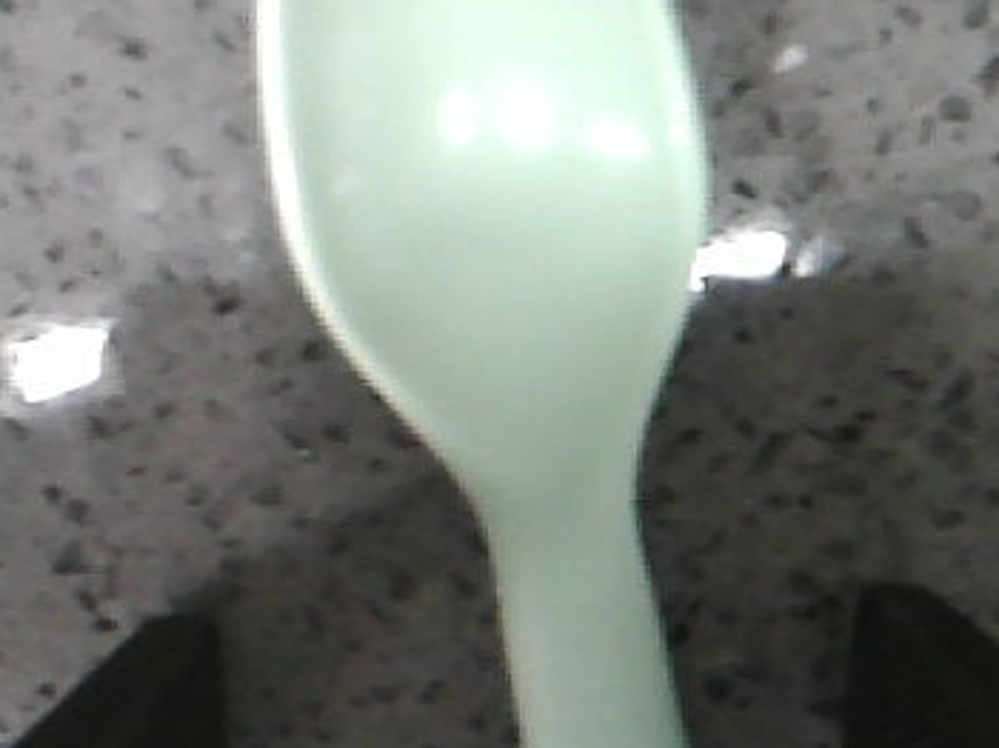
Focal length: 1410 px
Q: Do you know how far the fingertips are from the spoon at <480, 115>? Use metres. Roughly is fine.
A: 0.05 metres.
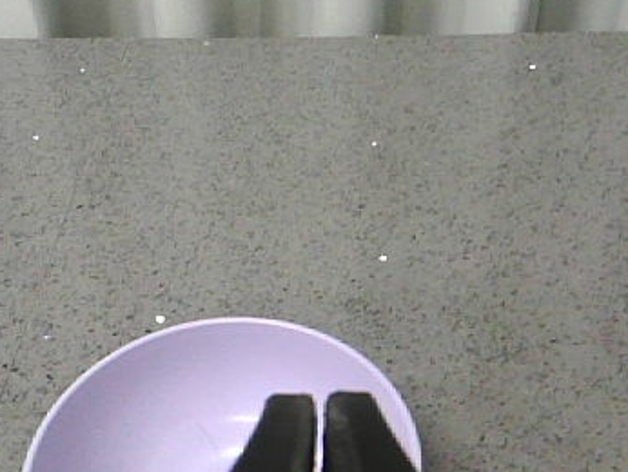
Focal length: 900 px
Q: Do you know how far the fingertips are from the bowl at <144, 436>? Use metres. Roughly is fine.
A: 0.24 metres.
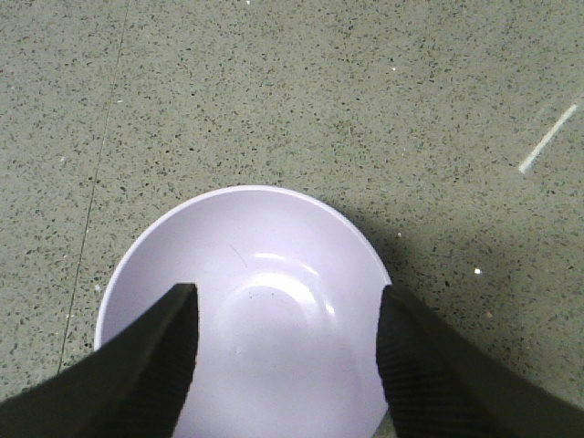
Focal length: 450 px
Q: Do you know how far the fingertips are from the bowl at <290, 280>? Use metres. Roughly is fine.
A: 0.13 metres.
